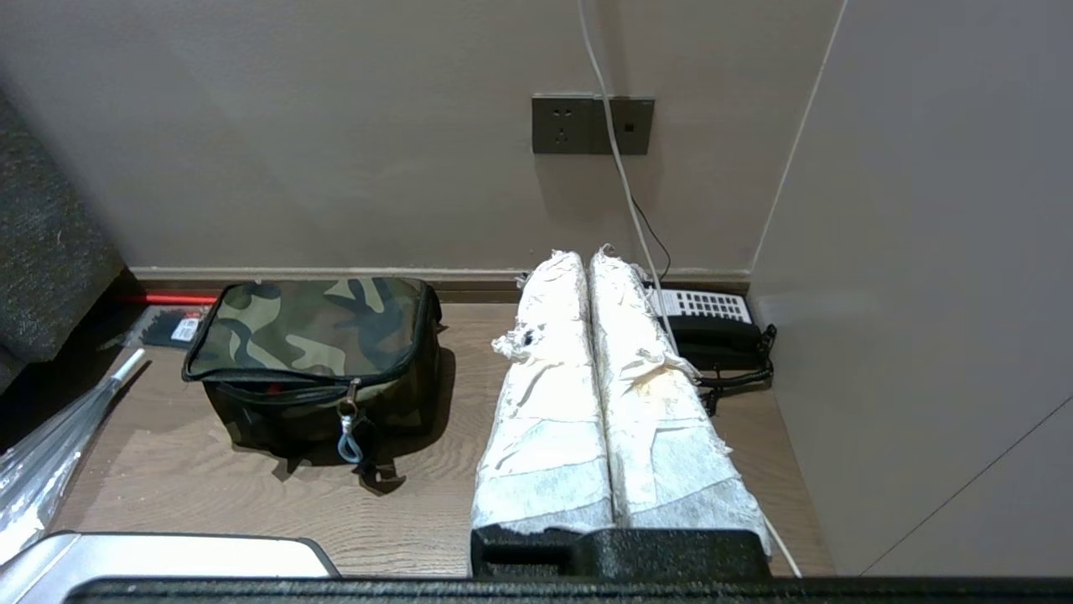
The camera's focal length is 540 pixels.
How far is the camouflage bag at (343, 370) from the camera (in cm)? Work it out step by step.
Real span ≈ 34.1 cm
Edge pixels: (183, 367), (437, 373)
Span in the image = sqrt((437 - 183)^2 + (373 - 367)^2) = 254 px
Distance = focal length * real span / span in the image = 540 * 34.1 / 254 = 72.5 cm
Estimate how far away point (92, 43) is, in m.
0.72
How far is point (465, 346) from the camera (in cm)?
97.6
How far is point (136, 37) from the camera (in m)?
0.71
